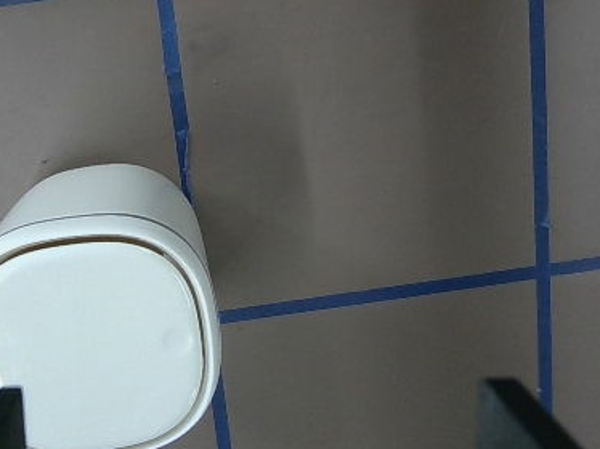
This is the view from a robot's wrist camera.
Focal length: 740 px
Which side of the fingers is the lid on, and how far over? Round it.
7 centimetres left.

How much does the wrist need to advance for the fingertips to be even with the lid? Round it.
21 centimetres.

